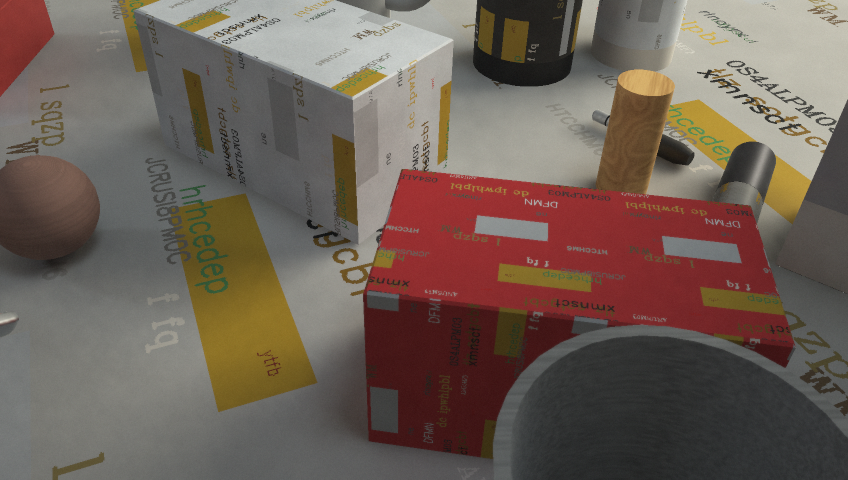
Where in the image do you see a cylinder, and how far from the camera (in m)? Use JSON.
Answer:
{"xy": [634, 131], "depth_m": 0.328}

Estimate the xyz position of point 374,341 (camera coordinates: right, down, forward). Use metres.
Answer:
(-0.014, 0.029, 0.213)

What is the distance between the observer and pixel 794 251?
12.24 inches

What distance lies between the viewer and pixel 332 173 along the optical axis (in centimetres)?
30.7

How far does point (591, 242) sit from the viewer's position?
0.722 ft

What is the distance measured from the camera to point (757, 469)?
15.6cm

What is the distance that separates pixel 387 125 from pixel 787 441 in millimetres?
199

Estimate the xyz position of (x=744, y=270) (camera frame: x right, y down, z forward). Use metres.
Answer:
(0.092, 0.009, 0.212)

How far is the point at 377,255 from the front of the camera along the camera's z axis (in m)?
0.21

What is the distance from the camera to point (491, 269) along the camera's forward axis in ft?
0.69

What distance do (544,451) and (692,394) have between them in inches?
1.34

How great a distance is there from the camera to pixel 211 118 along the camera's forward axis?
341 millimetres

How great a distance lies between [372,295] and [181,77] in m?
0.19

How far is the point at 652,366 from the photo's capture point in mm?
158

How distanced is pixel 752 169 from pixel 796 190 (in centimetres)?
4.1

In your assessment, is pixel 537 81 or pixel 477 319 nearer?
pixel 477 319

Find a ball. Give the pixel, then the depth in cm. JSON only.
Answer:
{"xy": [46, 207], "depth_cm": 28.5}

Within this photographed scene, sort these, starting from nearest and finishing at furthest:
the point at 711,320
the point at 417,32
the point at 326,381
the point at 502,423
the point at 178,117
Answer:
the point at 502,423
the point at 711,320
the point at 326,381
the point at 417,32
the point at 178,117
